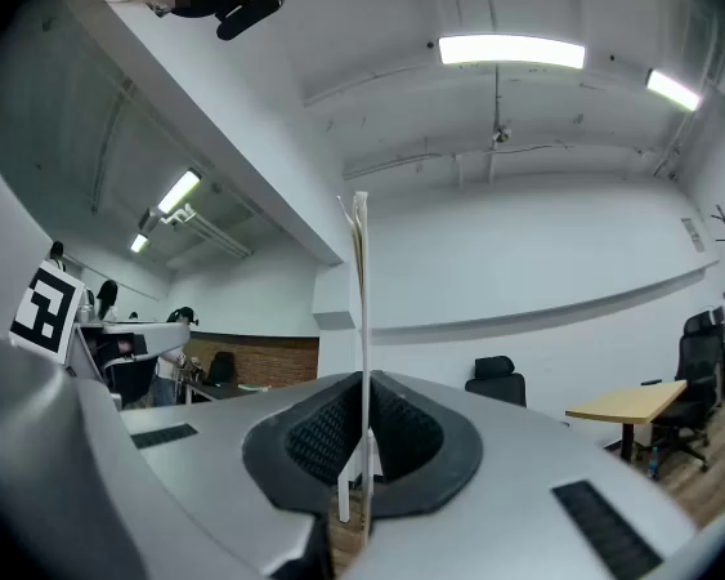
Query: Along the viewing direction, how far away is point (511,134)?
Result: 147 cm
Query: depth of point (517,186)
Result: 176 cm
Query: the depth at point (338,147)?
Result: 198 cm
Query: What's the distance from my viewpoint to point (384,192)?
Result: 235 cm
